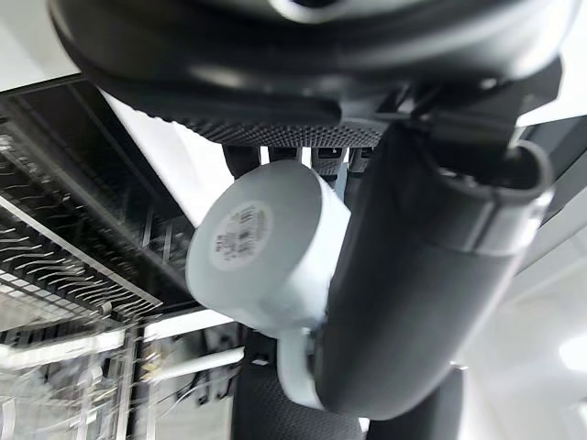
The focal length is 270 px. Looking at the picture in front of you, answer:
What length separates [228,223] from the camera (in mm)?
112

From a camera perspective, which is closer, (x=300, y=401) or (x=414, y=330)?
(x=414, y=330)

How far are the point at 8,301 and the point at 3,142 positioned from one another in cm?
35.0

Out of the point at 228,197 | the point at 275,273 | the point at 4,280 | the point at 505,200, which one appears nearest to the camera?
the point at 505,200

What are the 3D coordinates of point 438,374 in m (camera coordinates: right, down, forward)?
(0.031, 0.034, 0.065)

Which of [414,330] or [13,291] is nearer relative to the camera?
[414,330]

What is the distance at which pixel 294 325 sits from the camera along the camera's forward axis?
0.098 metres

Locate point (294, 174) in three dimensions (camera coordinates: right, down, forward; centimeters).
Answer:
(-0.5, -2.2, 10.5)

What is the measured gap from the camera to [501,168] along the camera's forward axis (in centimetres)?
4.9

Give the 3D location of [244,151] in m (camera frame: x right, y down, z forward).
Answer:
(-0.027, -0.035, 0.120)

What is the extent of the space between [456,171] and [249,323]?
0.258 ft

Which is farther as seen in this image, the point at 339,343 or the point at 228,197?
the point at 228,197

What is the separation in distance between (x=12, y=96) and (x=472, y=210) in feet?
1.136

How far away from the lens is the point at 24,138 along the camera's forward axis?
262mm

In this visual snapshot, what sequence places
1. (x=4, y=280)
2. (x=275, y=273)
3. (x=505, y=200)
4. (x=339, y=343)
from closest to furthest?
(x=505, y=200)
(x=339, y=343)
(x=275, y=273)
(x=4, y=280)

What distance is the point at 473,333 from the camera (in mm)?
58

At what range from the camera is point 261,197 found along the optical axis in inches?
4.27

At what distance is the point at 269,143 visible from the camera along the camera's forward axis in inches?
3.42

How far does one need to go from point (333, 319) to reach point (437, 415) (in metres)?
0.080

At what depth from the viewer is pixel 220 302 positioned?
0.096 meters

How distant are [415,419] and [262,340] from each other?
0.069m

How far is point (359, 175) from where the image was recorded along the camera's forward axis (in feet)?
0.425

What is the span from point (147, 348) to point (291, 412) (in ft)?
2.134
